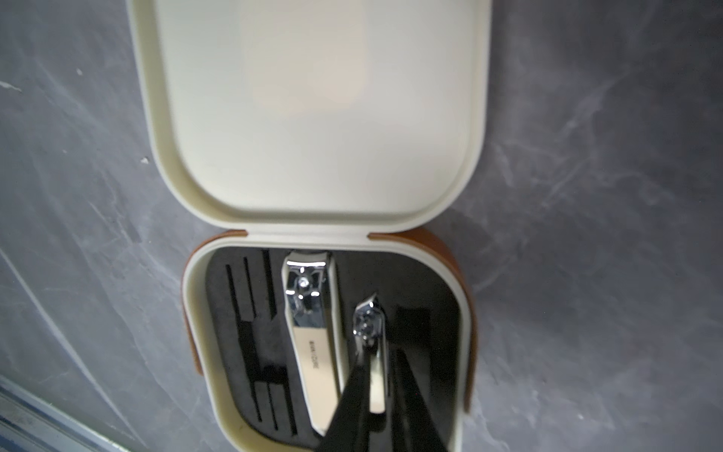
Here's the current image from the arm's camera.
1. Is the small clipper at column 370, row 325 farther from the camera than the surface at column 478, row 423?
No
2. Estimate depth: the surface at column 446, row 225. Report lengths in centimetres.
9.3cm
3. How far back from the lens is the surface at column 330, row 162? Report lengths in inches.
3.6in
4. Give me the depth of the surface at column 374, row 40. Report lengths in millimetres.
78mm
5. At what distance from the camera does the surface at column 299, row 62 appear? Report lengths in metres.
0.083m
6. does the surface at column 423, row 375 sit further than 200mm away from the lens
No
